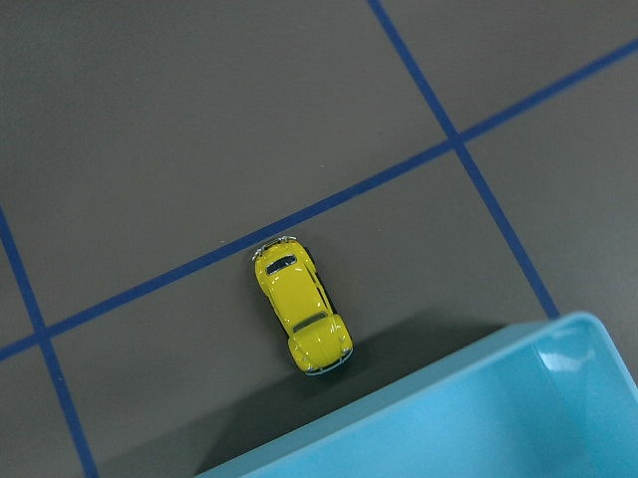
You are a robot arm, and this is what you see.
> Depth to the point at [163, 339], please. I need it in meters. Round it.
0.39 m
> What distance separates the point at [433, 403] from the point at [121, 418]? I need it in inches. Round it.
10 in
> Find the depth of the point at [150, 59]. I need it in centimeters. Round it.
43 cm
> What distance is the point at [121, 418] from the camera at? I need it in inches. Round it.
15 in
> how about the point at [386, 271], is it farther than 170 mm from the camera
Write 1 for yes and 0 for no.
1
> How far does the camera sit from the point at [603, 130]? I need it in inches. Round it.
16 in
